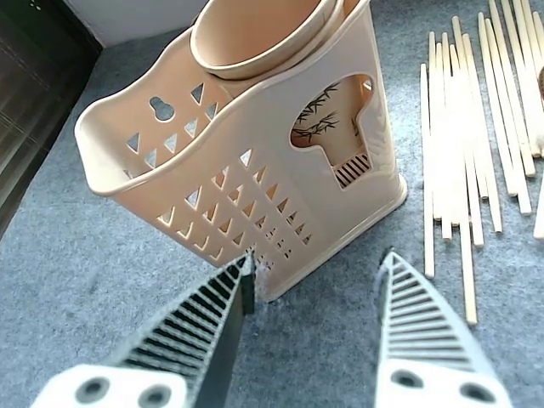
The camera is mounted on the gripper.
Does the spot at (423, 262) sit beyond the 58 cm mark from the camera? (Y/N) N.
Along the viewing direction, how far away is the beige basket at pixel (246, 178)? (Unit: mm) The depth is 191 mm.
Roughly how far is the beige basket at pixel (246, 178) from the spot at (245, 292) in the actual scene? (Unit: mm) About 78 mm, straight-line.
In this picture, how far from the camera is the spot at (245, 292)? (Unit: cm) Roughly 12.5 cm.
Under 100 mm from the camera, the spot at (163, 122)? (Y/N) N.
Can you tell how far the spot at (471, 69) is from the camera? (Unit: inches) It's about 12.0 in away.
